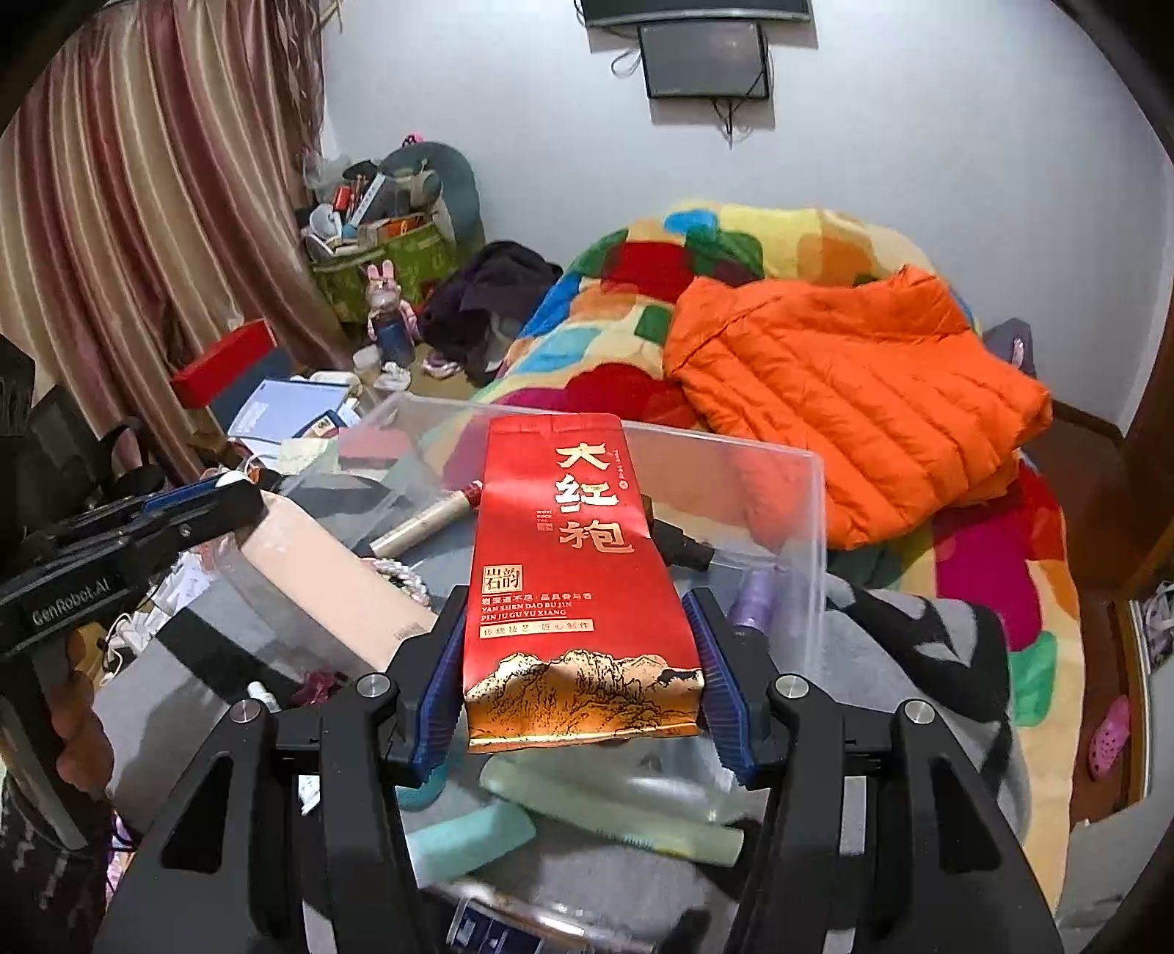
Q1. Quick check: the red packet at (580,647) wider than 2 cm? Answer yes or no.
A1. Yes

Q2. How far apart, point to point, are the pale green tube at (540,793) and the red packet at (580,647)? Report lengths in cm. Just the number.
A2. 10.4

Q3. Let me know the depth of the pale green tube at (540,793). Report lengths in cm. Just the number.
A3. 14.7

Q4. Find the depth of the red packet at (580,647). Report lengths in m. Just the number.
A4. 0.090

